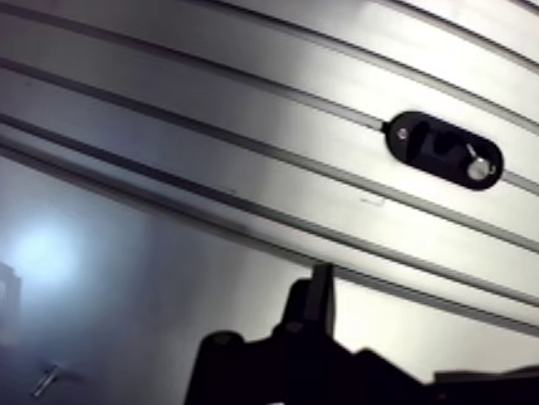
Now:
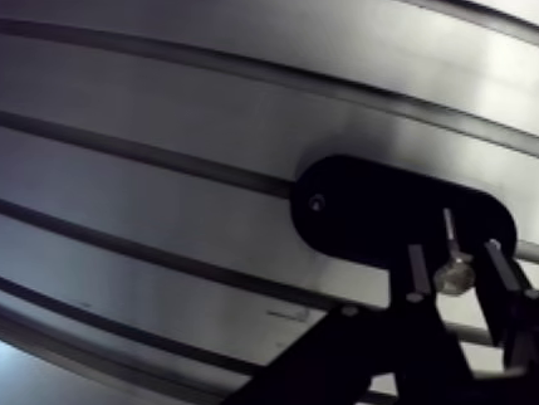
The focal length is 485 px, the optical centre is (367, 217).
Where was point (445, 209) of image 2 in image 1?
[467, 143]
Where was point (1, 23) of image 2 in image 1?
out of view
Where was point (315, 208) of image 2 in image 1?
[400, 136]
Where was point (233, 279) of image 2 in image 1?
[340, 178]
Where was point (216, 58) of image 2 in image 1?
[351, 49]
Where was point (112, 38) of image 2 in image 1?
[285, 25]
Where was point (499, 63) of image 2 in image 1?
[500, 72]
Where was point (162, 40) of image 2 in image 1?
[320, 33]
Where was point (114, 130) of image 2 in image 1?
[282, 79]
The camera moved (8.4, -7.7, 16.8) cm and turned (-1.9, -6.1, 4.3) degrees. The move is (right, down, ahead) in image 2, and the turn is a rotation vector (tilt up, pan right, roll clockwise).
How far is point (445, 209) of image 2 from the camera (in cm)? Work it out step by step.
In image 1: (467, 143)
Lens distortion: small
With the camera's turn undone = (467, 143) rotated by (1.9, 6.1, -4.3) degrees = (516, 115)
Shift in y = 115 - 209 = -94 px
Pixels from centre = 115 - 217 = -102 px
Depth = (focal length * move down - pixels from centre * move ahead) / shift = (485 * (-7.7) - (-102) * 16.8) / (-94) = (-3734.5 - (-1713.6)) / (-94) = -2020.9 / (-94) = 21.5 cm
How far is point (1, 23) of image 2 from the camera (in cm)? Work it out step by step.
In image 1: out of view, so can't triangulate
Estimated depth ≈ 19.2 cm
